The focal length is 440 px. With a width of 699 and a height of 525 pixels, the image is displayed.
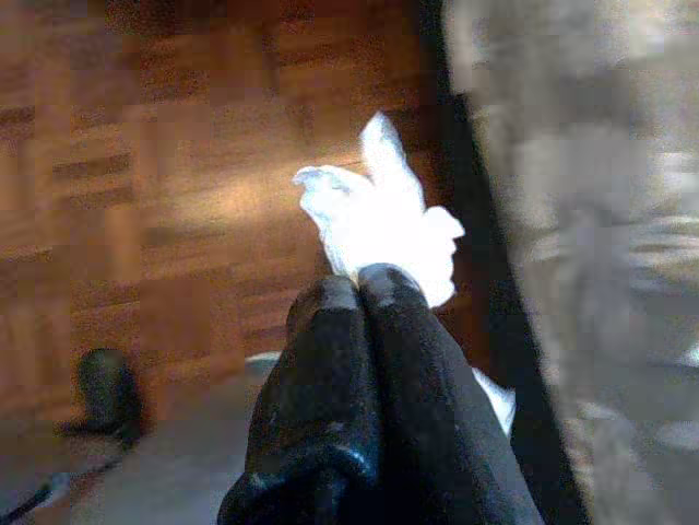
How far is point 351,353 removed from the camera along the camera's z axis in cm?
6.2

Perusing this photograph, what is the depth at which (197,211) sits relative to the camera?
0.674m

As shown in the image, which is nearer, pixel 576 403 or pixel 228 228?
pixel 576 403

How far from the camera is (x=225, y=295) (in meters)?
0.669

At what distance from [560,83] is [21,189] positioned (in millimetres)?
751

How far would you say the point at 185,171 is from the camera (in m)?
0.677

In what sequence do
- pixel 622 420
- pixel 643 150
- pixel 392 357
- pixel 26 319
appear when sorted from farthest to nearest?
pixel 26 319 > pixel 622 420 > pixel 643 150 > pixel 392 357

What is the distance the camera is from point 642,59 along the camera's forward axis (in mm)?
297

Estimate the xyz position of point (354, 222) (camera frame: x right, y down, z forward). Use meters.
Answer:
(0.001, -0.009, 0.112)

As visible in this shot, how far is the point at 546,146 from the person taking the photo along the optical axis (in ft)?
1.250

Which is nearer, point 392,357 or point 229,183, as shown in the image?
point 392,357

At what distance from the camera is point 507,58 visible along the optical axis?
398 mm

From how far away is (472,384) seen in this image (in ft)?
0.203

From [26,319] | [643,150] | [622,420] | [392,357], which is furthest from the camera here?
[26,319]

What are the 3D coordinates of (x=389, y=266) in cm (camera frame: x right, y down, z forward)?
(0.8, 0.1, 9.0)

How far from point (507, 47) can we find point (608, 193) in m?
0.166

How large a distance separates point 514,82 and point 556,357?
10.50 inches

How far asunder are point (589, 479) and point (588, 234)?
0.252 m

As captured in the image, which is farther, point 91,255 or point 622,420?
point 91,255

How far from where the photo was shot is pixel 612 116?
1.020ft

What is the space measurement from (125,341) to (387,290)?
687mm

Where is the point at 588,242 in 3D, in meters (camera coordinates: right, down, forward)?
(0.195, -0.014, 0.359)

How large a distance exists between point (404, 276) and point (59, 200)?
2.460 feet
